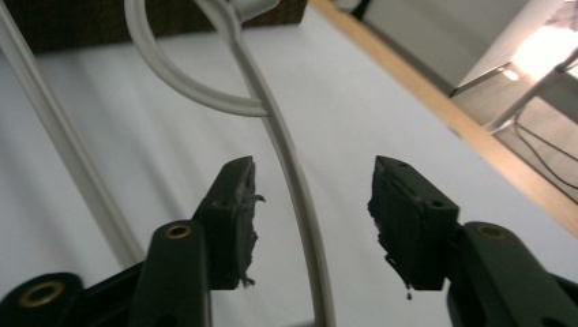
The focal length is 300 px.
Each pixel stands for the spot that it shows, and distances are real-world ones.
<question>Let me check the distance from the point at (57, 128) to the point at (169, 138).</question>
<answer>approximately 9.4 centimetres</answer>
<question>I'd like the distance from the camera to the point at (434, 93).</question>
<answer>approximately 50.5 centimetres</answer>
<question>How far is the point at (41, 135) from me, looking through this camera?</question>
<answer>approximately 25.8 centimetres</answer>
